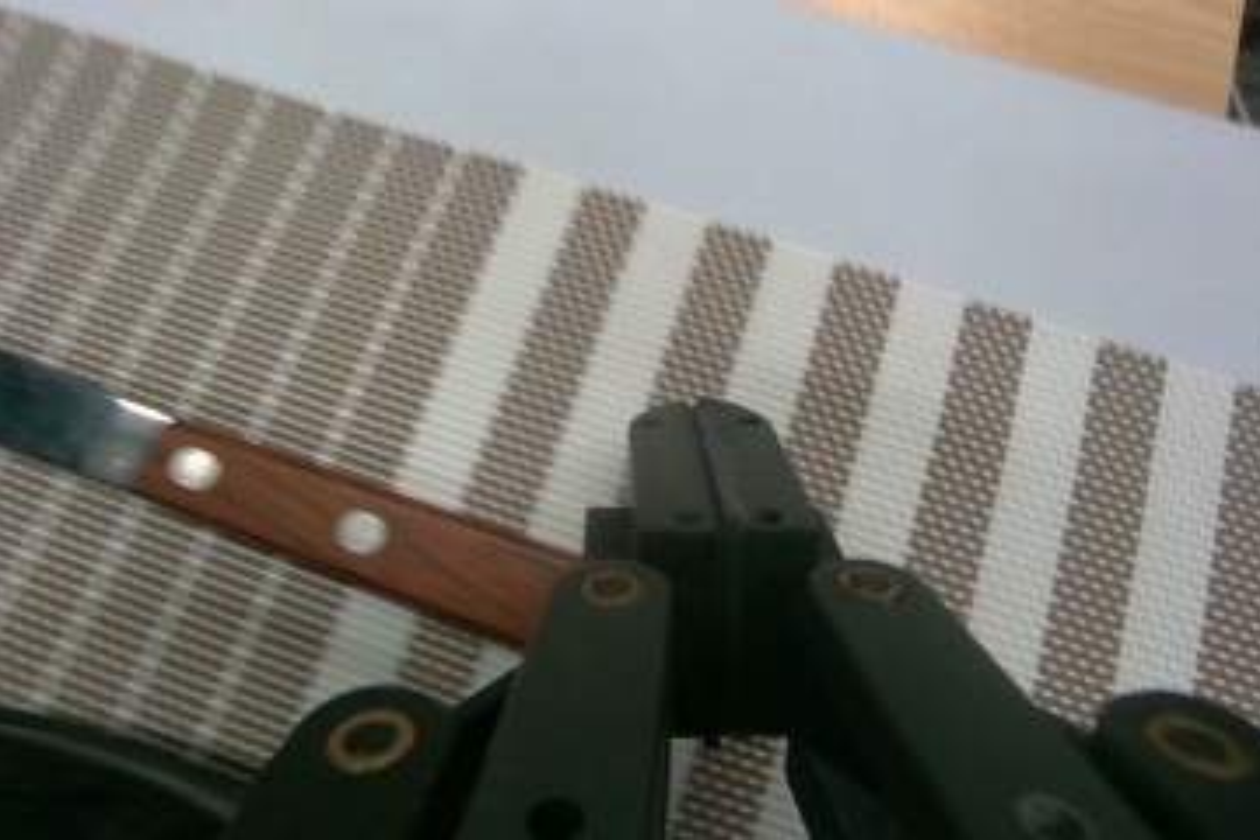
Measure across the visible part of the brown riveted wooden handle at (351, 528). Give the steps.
True span ≈ 1.4 cm
Endpoints: (334, 575), (368, 483)
Span in pixels = √((368 − 334)² + (575 − 483)²) = 98 px
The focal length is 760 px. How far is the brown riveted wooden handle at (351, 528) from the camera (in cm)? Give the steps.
Distance from the camera = focal length × true span / span in pixels = 760 × 1.4 / 98 = 10.9 cm
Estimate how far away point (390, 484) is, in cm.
12.0
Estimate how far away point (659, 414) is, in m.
0.111
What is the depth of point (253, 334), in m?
0.127
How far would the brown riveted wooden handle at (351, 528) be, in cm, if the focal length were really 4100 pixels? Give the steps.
Distance from the camera = focal length × true span / span in pixels = 4100 × 1.4 / 98 = 58.6 cm
